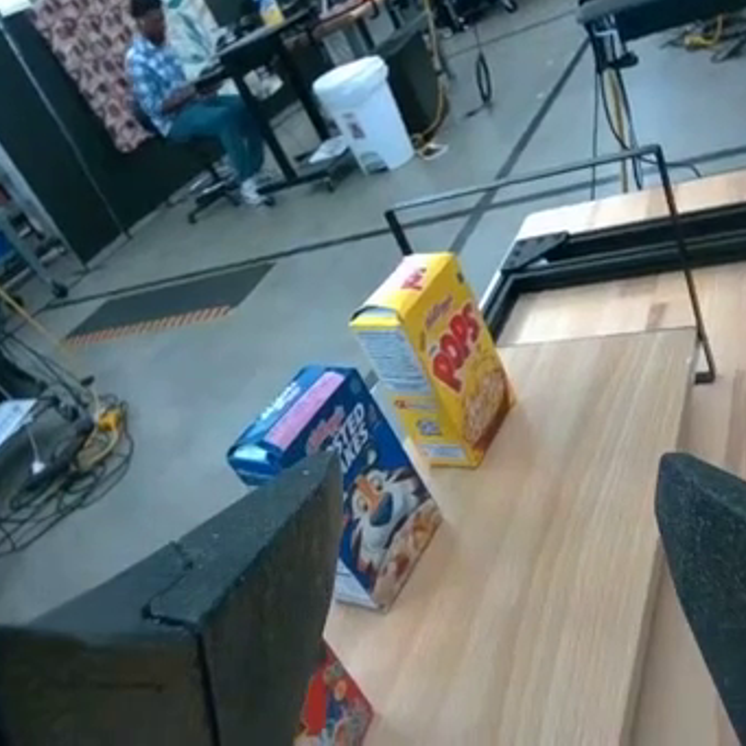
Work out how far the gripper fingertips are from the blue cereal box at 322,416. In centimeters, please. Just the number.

26.1

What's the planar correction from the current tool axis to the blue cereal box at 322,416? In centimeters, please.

6.9 to the left and 9.6 down

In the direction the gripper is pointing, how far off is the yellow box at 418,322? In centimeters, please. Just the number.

30.0

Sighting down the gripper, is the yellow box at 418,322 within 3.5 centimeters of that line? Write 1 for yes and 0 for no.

0

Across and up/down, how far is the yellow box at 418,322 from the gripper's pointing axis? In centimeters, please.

2.2 to the left and 6.6 down

